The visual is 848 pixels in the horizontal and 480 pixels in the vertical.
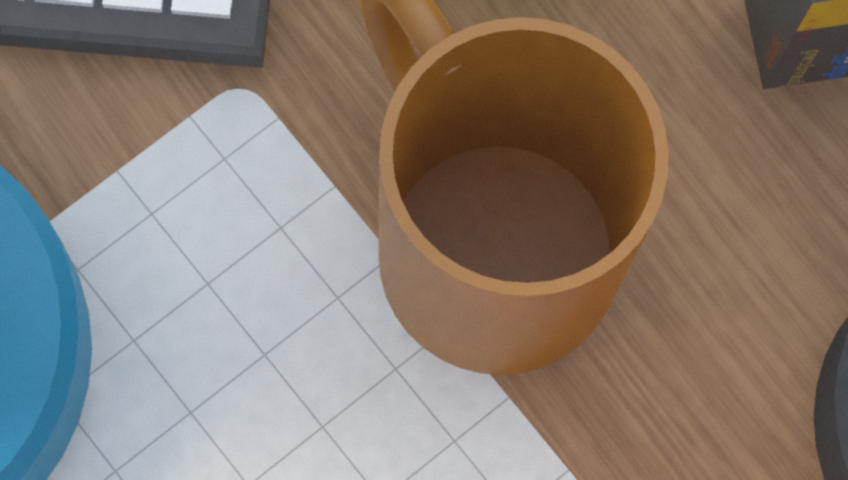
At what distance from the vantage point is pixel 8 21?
58.2 cm

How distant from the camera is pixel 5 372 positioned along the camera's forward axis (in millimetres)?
537

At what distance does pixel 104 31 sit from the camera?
0.582 m

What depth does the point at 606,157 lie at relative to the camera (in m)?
0.546

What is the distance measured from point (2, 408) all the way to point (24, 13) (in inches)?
4.55

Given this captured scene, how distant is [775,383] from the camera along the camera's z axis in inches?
22.71

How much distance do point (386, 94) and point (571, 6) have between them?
0.059 m

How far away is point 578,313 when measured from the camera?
0.516 metres

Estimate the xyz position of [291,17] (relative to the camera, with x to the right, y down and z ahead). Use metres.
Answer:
(-0.038, -0.063, 0.599)

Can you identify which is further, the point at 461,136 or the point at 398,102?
the point at 461,136

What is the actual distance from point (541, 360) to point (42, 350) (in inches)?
5.17

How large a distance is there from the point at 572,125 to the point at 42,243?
14.1 cm

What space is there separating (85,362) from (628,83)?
168 mm

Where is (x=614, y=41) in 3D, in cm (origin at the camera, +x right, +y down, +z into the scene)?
(5.4, -5.6, 59.9)

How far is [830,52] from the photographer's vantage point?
1.876 feet

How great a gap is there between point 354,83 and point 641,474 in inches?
5.32

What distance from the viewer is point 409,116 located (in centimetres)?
50.9

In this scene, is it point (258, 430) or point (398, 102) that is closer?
point (398, 102)

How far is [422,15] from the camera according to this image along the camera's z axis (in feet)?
1.661

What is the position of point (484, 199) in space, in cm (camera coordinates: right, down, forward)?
(1.7, -1.1, 58.3)

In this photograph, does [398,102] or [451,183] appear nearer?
[398,102]
